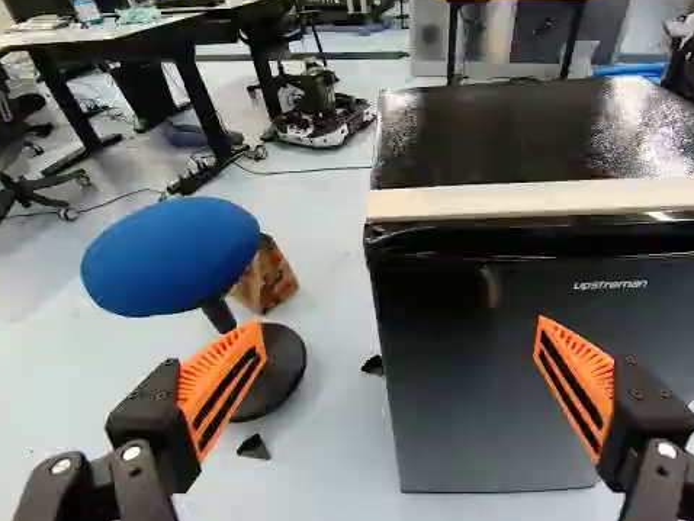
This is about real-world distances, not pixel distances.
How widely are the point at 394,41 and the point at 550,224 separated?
4545mm

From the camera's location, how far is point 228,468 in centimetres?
94.2

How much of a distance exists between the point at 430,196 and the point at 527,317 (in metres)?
0.163

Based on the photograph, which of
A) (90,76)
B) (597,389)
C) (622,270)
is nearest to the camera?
(597,389)

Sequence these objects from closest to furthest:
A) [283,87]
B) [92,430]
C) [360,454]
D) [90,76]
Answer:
[360,454] → [92,430] → [283,87] → [90,76]

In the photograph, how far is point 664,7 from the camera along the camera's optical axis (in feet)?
6.623

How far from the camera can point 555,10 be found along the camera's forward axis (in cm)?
225.1

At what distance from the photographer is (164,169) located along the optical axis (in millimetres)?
2280

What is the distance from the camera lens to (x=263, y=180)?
2017 millimetres

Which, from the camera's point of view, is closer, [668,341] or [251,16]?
[668,341]

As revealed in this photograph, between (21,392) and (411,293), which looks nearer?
(411,293)

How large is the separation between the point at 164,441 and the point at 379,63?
155.59 inches

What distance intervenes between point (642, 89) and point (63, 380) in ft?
5.493

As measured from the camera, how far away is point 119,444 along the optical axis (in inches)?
4.56

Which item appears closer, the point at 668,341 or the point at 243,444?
the point at 668,341

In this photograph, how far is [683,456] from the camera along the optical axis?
0.092 m

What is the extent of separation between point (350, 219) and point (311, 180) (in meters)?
0.444

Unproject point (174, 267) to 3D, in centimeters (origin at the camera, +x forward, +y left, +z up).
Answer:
(71.1, 32.2, -1.3)

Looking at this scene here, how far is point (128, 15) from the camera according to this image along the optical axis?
1.706 meters

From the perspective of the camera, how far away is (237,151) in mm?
2232

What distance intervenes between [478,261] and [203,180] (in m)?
2.025

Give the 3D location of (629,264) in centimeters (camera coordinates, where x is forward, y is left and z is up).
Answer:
(28.0, -25.4, -0.4)

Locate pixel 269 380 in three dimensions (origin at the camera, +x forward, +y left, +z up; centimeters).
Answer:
(101.5, 21.1, -33.5)
